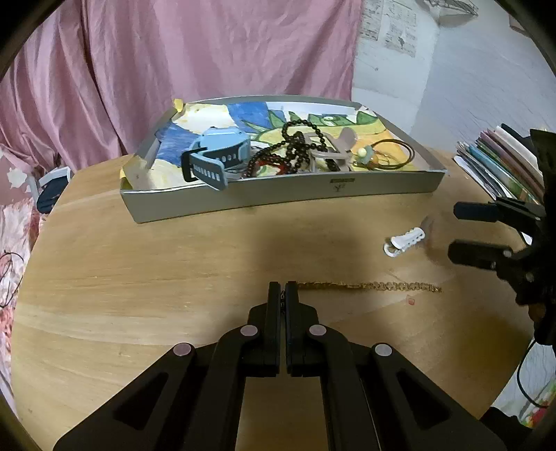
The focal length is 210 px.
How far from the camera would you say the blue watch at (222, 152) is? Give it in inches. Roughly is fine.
6 in
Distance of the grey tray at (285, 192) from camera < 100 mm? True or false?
false
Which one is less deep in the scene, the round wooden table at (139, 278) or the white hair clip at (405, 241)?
the round wooden table
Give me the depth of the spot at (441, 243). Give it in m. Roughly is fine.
0.17 m
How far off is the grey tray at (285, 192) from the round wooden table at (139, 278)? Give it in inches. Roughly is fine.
5 in
